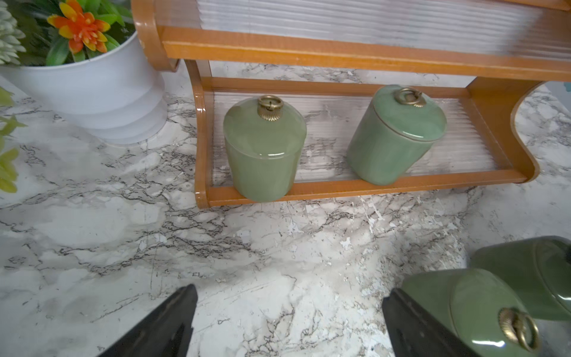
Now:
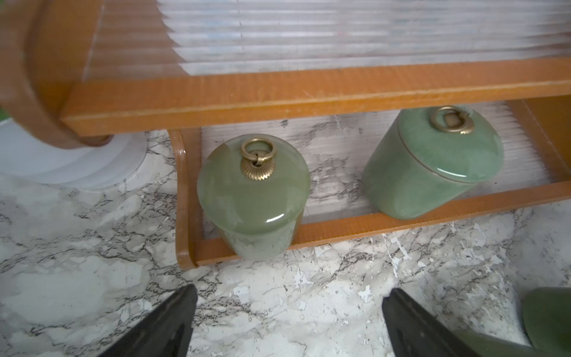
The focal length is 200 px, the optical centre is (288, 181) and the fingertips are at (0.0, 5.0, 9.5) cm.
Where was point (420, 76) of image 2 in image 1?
[380, 50]
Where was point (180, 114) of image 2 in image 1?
[232, 50]
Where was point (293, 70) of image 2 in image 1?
[301, 37]
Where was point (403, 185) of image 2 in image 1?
[376, 148]
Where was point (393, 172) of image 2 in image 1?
[369, 139]
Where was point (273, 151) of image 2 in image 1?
[281, 103]
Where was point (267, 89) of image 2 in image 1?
[285, 43]
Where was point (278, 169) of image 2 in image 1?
[283, 118]
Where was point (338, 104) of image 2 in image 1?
[329, 58]
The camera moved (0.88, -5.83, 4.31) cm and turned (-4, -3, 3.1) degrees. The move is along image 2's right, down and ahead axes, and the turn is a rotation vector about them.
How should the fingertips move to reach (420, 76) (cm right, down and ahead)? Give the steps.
Same point in image 1: (380, 50)
Lens distortion: small, but non-square pixels can throw off triangulation
Estimated depth ~ 9.6 cm
Right of the camera ~ 6.3 cm
Down from the camera ~ -4.7 cm
From the fingertips = (right, down, depth) - fingertips = (6.3, -4.7, 9.6) - (0.0, 5.0, 9.5) = (6.3, -9.7, 0.1) cm
Between the fingers? no
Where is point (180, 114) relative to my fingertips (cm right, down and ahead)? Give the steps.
Same point in image 1: (232, 50)
Lens distortion: small, but non-square pixels can throw off triangulation
Estimated depth ~ 7.6 cm
Right of the camera = (x - centre x) * depth / focal length = (180 - 288) * 7.6 / 200 = -4.1 cm
Down from the camera = (y - centre y) * depth / focal length = (114 - 181) * 7.6 / 200 = -2.5 cm
From the fingertips = (right, down, depth) - fingertips = (-4.1, -2.5, 7.6) - (0.0, 5.0, 9.5) = (-4.1, -7.5, -1.9) cm
Between the fingers? no
